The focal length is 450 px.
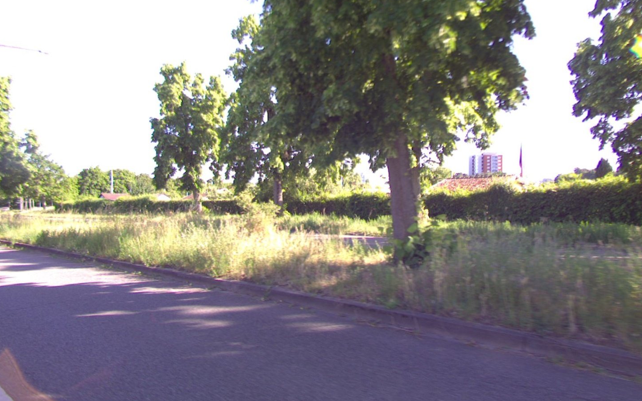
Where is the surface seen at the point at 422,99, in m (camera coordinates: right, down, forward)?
(1.47, -1.41, 6.34)

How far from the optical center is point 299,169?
31.2 m

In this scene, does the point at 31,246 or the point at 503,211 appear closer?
the point at 31,246

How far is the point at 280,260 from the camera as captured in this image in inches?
326

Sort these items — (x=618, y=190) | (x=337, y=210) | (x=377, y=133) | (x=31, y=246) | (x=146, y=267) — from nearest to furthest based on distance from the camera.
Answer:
(x=377, y=133), (x=146, y=267), (x=31, y=246), (x=618, y=190), (x=337, y=210)

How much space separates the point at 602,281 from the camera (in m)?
5.60

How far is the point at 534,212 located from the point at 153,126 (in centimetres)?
3285

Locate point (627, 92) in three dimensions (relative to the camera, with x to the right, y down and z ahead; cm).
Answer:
(1160, -399, 1647)

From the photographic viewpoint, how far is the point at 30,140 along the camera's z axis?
3300cm

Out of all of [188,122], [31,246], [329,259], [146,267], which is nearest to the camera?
[329,259]

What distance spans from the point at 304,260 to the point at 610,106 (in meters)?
14.5

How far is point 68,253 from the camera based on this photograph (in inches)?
533

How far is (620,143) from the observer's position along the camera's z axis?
64.5 feet

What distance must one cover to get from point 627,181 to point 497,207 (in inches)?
243

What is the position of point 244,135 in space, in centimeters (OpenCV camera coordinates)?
(-566, -468, 3303)

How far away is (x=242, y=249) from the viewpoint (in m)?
9.75

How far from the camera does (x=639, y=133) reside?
741 inches

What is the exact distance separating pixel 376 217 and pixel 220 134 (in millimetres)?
14040

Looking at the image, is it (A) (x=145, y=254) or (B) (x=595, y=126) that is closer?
(A) (x=145, y=254)

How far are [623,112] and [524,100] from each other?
12.1 m

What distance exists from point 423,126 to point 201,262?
5495mm

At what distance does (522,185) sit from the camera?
2372 cm
